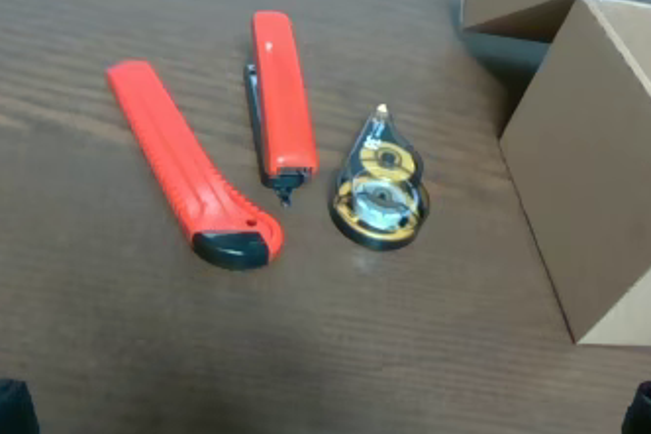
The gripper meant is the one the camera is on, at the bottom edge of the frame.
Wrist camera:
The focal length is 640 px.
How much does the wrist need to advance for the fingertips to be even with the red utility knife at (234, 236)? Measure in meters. That'd be 0.159 m.
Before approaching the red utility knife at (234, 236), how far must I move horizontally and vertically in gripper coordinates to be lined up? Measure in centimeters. Move the gripper 3.7 cm to the left and 6.1 cm down.
